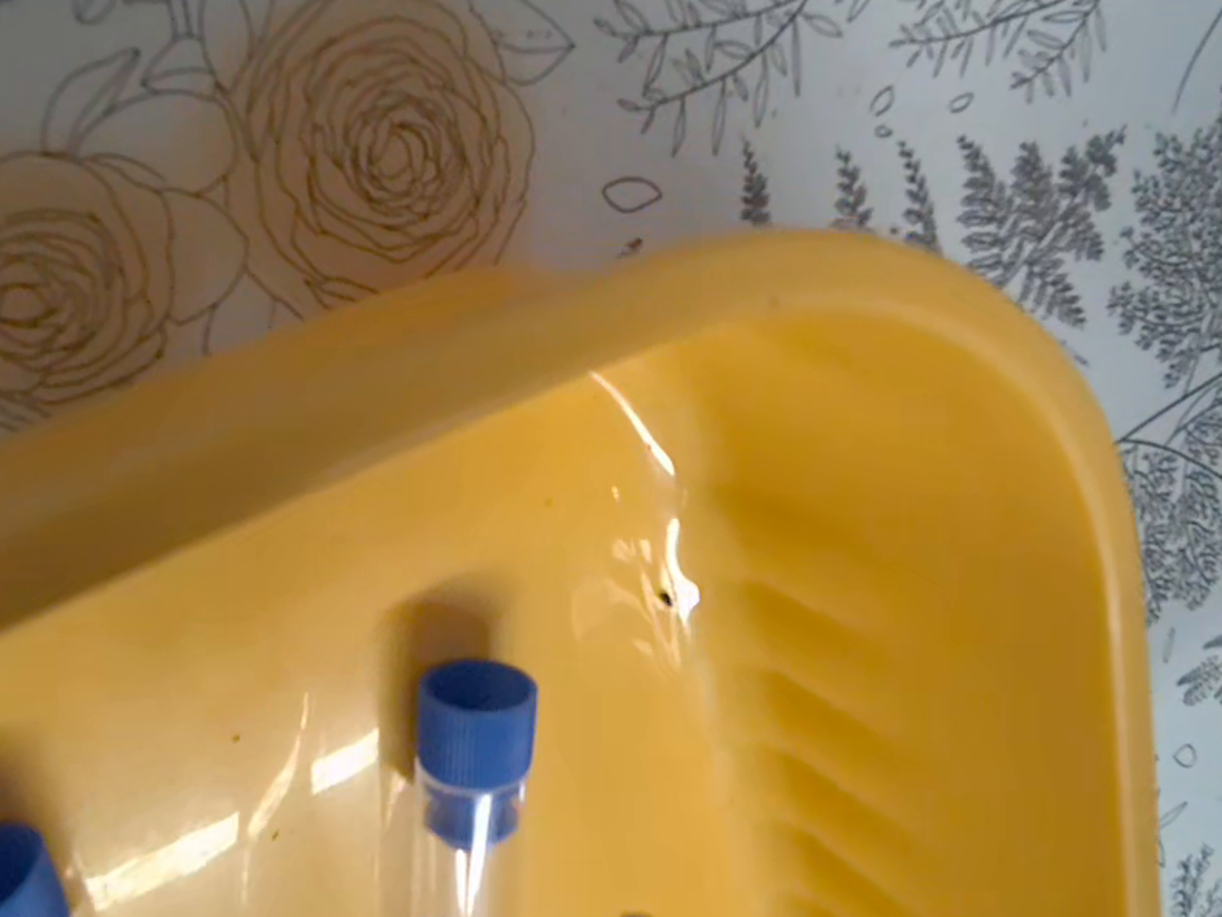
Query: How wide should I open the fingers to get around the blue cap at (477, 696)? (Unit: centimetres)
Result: 1.5
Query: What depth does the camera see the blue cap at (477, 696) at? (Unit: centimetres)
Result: 13.7
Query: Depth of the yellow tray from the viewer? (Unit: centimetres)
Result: 14.7
